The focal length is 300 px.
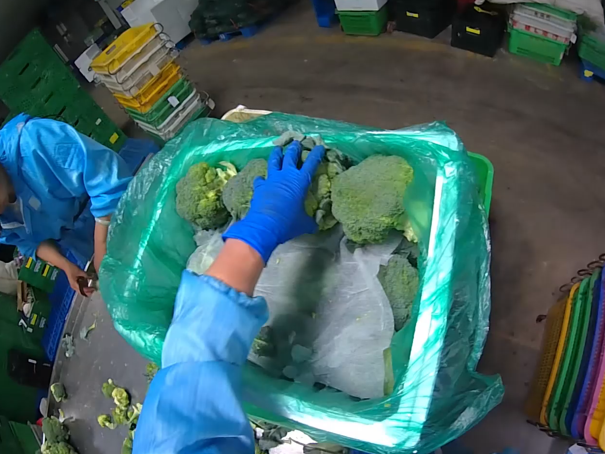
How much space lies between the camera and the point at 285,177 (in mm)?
394

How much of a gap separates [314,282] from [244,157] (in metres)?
0.283

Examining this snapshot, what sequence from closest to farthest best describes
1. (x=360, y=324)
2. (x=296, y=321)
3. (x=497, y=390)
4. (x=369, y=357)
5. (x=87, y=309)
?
(x=497, y=390), (x=369, y=357), (x=360, y=324), (x=296, y=321), (x=87, y=309)

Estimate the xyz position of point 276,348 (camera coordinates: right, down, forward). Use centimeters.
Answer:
(-4.5, 19.0, 44.0)

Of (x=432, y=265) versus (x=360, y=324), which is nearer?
(x=432, y=265)

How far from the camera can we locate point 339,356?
0.390m

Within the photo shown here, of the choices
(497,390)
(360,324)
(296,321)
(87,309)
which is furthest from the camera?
(87,309)

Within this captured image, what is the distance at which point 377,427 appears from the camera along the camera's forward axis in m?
0.244

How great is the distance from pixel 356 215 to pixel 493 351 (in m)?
1.320

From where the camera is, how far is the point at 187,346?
0.261m

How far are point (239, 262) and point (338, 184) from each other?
0.180 metres

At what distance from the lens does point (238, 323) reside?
27.7 centimetres

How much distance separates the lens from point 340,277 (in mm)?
476

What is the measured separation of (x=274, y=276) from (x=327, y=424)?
11.05 inches

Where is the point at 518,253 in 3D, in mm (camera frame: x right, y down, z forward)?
(1063, 122, 1186)

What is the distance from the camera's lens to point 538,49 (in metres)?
1.597

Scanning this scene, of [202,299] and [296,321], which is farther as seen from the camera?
[296,321]

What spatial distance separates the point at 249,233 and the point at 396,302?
0.234m

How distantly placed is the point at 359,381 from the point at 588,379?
76.5 cm

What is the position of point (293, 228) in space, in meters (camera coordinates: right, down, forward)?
(-0.012, 0.002, 0.380)

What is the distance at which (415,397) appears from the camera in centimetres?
25.0

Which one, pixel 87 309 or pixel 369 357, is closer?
pixel 369 357

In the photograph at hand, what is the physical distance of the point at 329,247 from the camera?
19.62 inches
